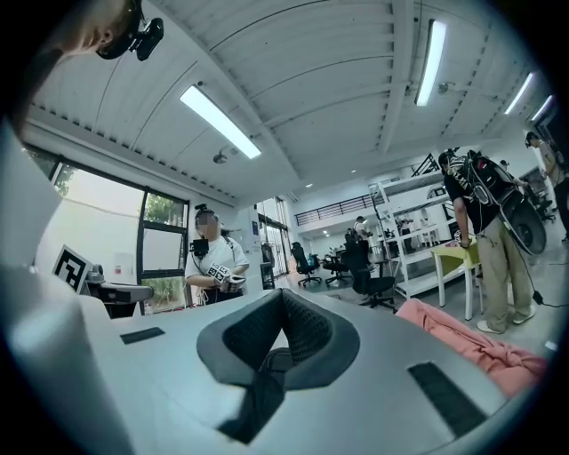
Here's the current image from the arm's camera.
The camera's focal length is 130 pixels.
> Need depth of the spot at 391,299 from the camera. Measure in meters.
~1.600 m
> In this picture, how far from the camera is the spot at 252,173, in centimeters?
~265.8 cm
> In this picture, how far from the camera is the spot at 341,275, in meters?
~2.792 m
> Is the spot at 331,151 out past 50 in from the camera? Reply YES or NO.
YES
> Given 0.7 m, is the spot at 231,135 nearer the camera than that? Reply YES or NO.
NO
